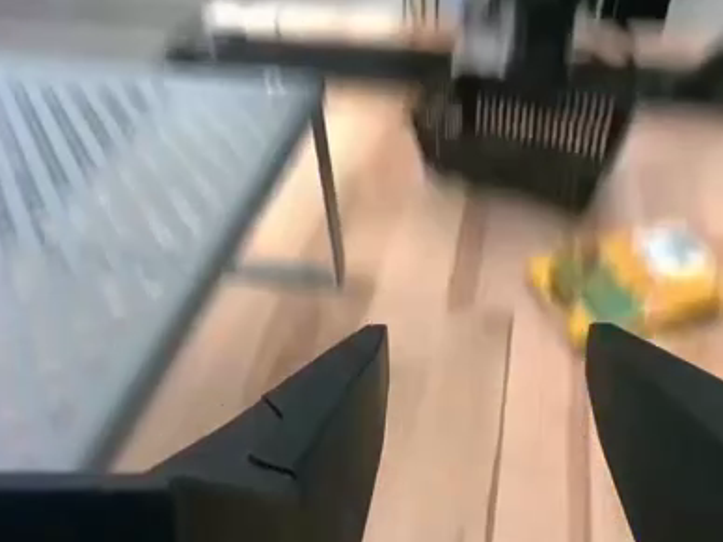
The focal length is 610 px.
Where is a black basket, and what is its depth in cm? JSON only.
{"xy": [530, 144], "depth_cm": 41.8}
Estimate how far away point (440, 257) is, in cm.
40.3
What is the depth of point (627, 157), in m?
0.495
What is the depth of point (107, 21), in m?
2.847
